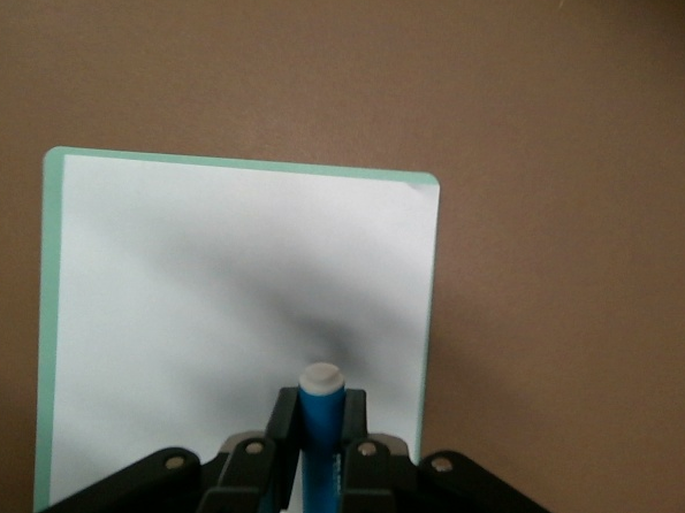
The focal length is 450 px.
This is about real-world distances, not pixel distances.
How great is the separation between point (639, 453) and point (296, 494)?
0.211 meters

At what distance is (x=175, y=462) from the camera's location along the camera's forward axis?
0.108m

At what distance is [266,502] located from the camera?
10.1 centimetres

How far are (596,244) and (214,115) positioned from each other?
0.235m

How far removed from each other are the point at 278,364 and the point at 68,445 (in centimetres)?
13.0

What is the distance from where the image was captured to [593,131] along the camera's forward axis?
257 millimetres

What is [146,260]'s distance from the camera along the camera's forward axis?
0.254 m

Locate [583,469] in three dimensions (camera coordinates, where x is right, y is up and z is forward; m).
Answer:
(0.148, -0.131, 0.268)

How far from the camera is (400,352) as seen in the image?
0.851 ft

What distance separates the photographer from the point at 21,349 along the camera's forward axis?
0.256 meters

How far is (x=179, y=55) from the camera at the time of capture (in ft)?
0.818

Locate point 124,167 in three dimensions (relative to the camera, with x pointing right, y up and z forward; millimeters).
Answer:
(-122, 50, 251)

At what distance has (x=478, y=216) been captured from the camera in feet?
0.847

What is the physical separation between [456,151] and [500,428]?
168 mm

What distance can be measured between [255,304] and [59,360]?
0.116 metres

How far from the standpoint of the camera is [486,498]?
9.6 centimetres

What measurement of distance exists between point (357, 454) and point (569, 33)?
26.2 cm

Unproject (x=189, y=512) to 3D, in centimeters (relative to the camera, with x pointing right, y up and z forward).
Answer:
(-3.6, -6.1, 10.6)
